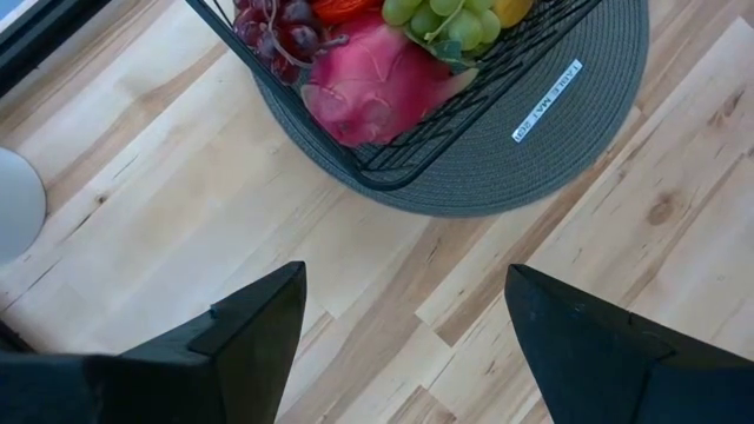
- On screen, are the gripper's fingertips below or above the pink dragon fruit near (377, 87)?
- The gripper's fingertips appear below the pink dragon fruit near (377, 87) in the shot.
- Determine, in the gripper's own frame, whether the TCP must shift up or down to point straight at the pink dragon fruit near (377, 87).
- In the tool frame, pointing straight at the pink dragon fruit near (377, 87) requires the gripper to move up.
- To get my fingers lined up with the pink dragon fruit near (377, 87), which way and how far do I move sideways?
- The side-to-side move that centers the gripper on the pink dragon fruit near (377, 87) is 1.2 centimeters left.
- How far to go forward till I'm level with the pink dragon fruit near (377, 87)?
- Along the tool axis, the pink dragon fruit near (377, 87) sits beyond the tool tip by 15.9 centimeters.
